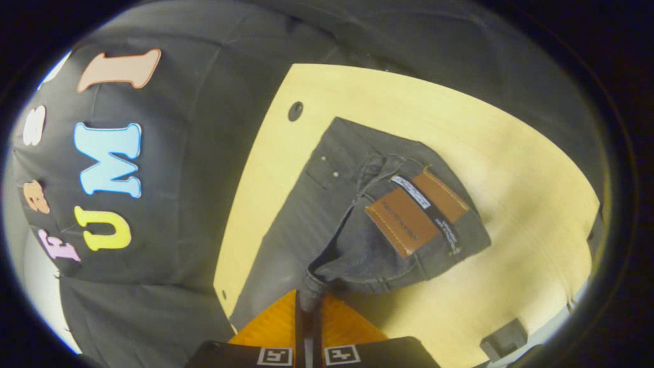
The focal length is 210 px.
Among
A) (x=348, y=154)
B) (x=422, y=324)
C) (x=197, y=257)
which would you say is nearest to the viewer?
(x=422, y=324)

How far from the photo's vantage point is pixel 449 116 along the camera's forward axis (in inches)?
7.93

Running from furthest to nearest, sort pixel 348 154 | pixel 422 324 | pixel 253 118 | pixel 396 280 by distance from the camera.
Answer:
1. pixel 253 118
2. pixel 348 154
3. pixel 422 324
4. pixel 396 280

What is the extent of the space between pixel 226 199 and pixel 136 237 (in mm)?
461

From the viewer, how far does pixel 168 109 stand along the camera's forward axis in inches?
14.94

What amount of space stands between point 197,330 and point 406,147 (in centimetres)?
127.1

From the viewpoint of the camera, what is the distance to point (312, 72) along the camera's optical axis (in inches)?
15.61

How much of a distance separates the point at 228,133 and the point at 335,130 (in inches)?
14.16

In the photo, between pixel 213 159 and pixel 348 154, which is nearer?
pixel 348 154

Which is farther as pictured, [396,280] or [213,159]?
[213,159]

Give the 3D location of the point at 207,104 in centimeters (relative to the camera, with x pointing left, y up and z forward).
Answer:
(30.6, 25.2, 43.8)

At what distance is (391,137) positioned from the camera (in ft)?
0.798

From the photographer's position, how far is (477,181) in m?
0.175

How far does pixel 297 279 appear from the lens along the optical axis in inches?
12.56

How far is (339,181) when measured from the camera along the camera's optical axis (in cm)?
29.2

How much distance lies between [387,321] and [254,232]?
1.380 feet

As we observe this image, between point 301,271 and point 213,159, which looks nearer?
point 301,271

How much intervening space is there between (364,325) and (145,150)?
65.4cm

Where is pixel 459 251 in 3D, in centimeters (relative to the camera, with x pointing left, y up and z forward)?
(-9.6, -5.0, 11.4)

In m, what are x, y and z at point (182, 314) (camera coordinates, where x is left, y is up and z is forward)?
(0.760, -0.771, 0.654)

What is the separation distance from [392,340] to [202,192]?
0.689 meters

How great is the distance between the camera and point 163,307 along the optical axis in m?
0.603

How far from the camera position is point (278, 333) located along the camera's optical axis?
68mm
